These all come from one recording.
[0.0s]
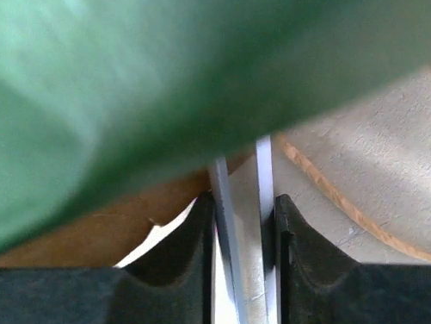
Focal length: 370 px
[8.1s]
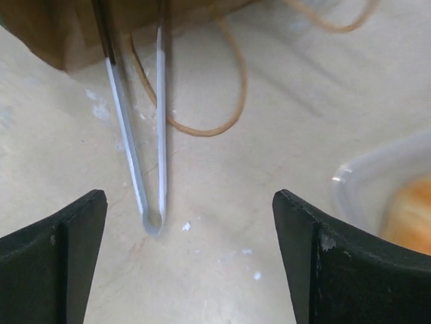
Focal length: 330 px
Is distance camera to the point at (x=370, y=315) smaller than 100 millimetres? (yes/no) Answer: yes
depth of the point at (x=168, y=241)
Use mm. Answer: 277 millimetres
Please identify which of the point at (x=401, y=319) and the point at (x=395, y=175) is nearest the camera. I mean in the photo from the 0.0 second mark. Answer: the point at (x=401, y=319)
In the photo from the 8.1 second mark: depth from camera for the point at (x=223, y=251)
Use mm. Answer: 275 millimetres
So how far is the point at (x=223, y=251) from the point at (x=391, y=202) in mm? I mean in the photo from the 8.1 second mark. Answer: 139 millimetres
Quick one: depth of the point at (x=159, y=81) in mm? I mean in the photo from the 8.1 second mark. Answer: 278 millimetres
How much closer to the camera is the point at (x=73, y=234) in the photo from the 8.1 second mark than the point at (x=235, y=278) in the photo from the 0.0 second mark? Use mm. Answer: 56 millimetres
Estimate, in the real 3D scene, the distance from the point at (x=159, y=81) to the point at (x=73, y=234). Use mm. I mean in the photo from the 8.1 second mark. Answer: 195 millimetres
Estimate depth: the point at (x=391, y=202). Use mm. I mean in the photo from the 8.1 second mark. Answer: 265 millimetres
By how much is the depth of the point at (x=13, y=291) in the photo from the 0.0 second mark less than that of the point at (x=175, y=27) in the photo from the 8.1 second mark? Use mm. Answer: 241 millimetres
